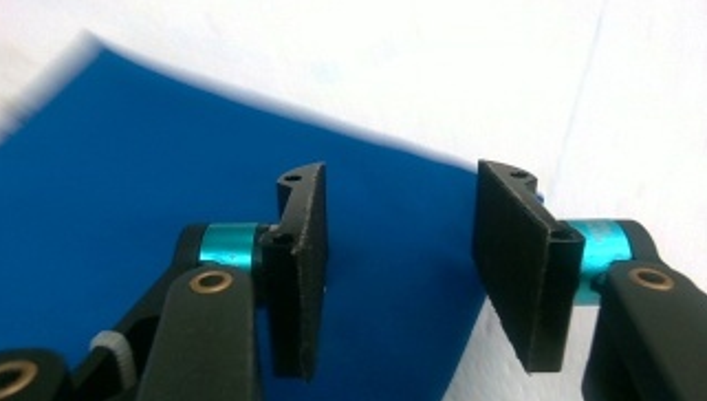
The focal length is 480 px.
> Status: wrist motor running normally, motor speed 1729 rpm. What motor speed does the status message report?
The reported motor speed is 1729 rpm.
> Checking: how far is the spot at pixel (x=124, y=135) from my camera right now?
Roughly 17.7cm
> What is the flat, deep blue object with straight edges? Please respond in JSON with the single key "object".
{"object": "blue sheet"}
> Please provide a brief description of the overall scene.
A black two-fingered gripper with shiny turquoise parts is held open in the foreground. Beneath it, a flat blue sheet lies on a white surface.
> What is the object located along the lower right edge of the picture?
A black gripper finger
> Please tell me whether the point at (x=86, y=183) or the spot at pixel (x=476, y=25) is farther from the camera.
The spot at pixel (x=476, y=25)
